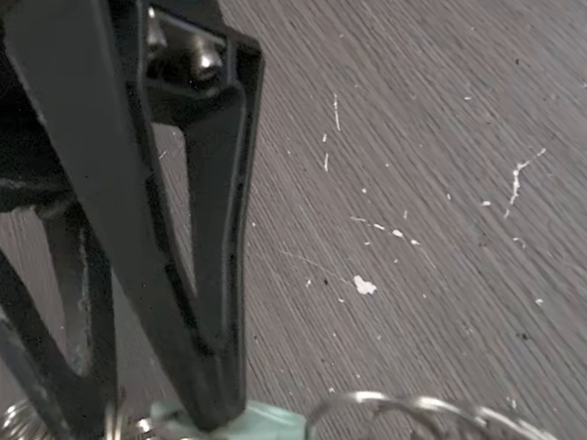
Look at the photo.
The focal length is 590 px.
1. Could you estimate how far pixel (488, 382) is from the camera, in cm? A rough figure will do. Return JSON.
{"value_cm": 29}
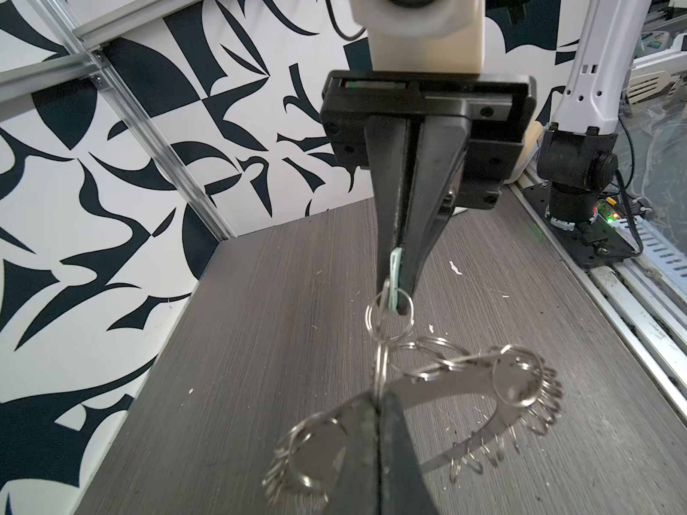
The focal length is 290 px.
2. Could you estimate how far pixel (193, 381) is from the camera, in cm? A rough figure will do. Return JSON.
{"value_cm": 51}
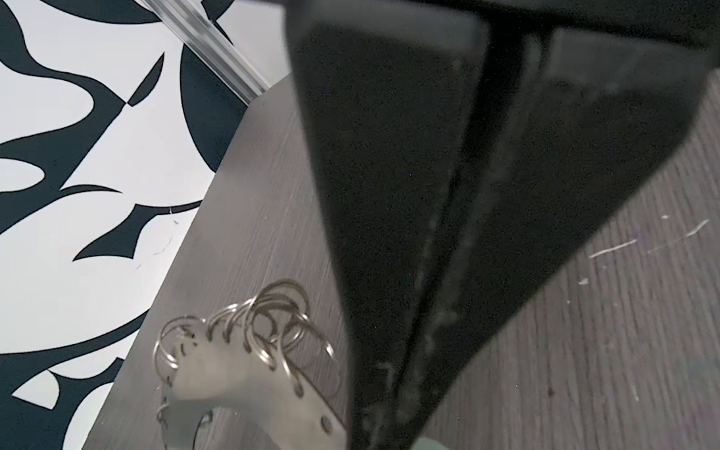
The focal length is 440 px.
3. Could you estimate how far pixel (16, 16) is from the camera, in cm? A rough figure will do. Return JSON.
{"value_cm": 48}
